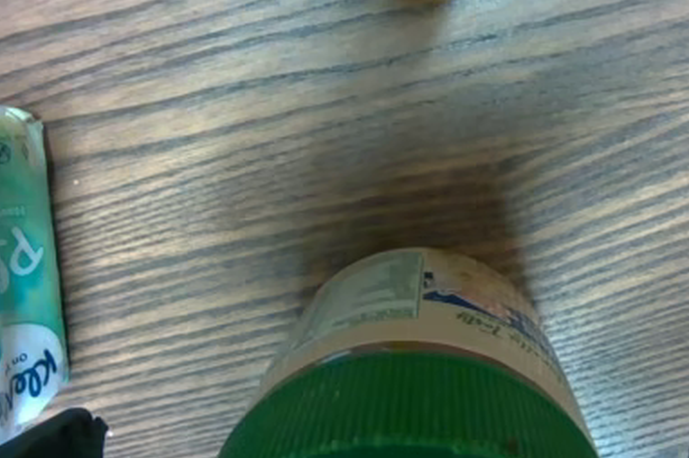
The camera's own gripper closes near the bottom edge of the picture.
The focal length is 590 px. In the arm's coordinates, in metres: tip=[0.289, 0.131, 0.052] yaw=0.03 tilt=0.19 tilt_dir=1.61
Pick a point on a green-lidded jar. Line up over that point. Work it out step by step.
Green-lidded jar: pixel (408, 448)
Going straight down, the gripper lands at: (414, 306)
Gap right in the image ~ 0.000 m
Gap up in the image ~ 0.015 m, ignoring height (the point only appears below the landing spot because of the viewpoint)
Image right, in the arm's axes = (cos(yaw), sin(yaw)) = (cos(0.03), sin(0.03)) = (1.000, 0.030)
Image up, in the arm's axes = (-sin(yaw), cos(yaw)) = (-0.030, 1.000)
Move = gap right * image right + gap up * image up = 0.000 * (1.000, 0.030) + 0.015 * (-0.030, 1.000) = (0.000, 0.015) m
New position = tip + move = (0.289, 0.131) + (0.000, 0.015) = (0.289, 0.146) m
Length of the move = sqrt(0.000**2 + 0.015**2) = 0.015 m
Lined up before the move (within 0.02 m)? 0.015 < 0.02, so yes
